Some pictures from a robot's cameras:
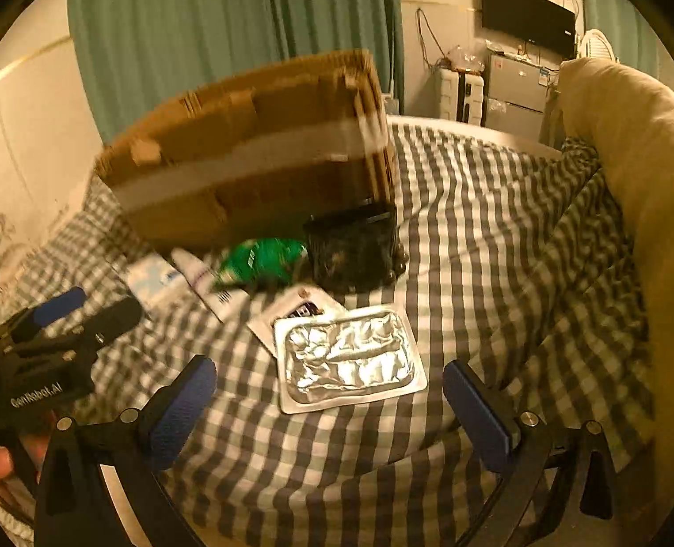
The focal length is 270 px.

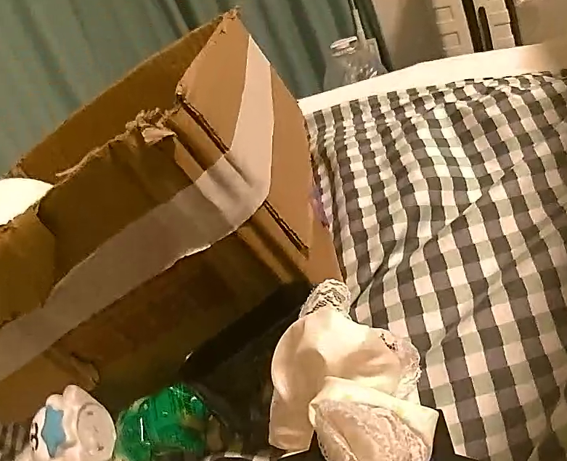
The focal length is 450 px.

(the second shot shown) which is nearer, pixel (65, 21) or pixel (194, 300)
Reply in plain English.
Between pixel (65, 21) and pixel (194, 300), the one more in the foreground is pixel (194, 300).
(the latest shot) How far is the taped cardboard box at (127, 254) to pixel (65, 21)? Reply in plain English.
Taking depth into account, the taped cardboard box at (127, 254) and pixel (65, 21) are 147.8 cm apart.
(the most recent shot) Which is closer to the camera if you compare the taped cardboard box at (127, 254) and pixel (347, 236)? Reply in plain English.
Out of the taped cardboard box at (127, 254) and pixel (347, 236), closest to the camera is the taped cardboard box at (127, 254).
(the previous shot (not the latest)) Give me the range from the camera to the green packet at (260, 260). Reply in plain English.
Measured from the camera, the green packet at (260, 260) is 21.2 cm away.
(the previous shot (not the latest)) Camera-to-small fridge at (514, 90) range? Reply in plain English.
The small fridge at (514, 90) has a depth from the camera of 103.1 cm.
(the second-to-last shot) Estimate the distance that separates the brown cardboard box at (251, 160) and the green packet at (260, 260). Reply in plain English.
From the brown cardboard box at (251, 160) to the green packet at (260, 260) it is 7.9 cm.
